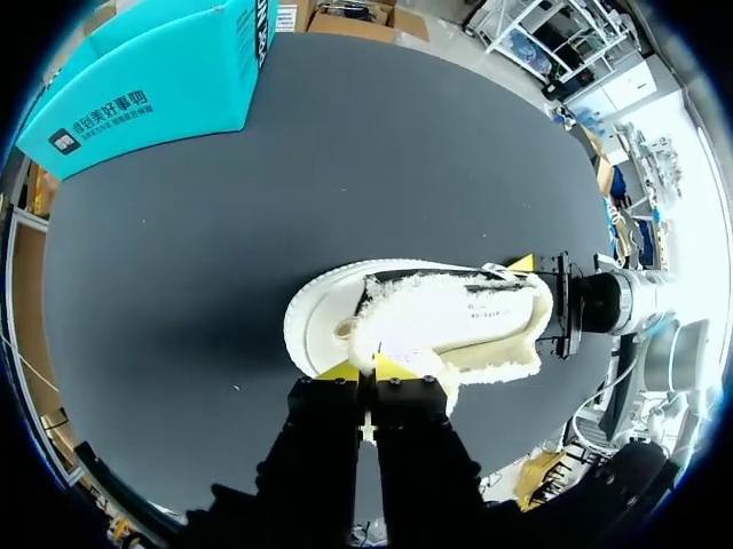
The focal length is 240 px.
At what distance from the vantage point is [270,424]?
0.559 ft

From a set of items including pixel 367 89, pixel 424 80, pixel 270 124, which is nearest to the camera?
pixel 270 124

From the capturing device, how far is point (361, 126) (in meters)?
0.227

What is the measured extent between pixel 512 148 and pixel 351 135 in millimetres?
259

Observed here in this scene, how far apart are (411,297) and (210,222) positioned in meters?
0.178

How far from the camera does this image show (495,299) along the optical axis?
0.185 m

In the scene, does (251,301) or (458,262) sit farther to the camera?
(458,262)

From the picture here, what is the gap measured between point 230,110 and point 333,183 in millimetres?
127

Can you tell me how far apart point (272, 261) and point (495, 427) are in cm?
32.9

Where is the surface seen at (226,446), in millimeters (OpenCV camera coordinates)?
(-136, 171, 153)

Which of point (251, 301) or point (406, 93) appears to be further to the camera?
point (406, 93)

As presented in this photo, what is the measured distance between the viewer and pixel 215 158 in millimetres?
182

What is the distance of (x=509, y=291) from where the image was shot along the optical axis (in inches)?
7.54

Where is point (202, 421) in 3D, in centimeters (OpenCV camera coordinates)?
(-15.5, 14.3, 15.1)

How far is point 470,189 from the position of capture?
0.835ft

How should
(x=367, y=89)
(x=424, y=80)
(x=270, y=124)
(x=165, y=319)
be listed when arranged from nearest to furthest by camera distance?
(x=165, y=319), (x=270, y=124), (x=367, y=89), (x=424, y=80)

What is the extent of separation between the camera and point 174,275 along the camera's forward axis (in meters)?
0.162

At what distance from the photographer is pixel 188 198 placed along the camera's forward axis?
17.2 centimetres

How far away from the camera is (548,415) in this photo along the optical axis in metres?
0.270

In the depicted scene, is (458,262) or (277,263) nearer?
(277,263)

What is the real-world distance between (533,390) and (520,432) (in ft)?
0.240

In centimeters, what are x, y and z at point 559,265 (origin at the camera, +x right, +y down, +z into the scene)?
(24.4, -0.3, 24.0)

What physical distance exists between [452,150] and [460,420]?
1.044 feet
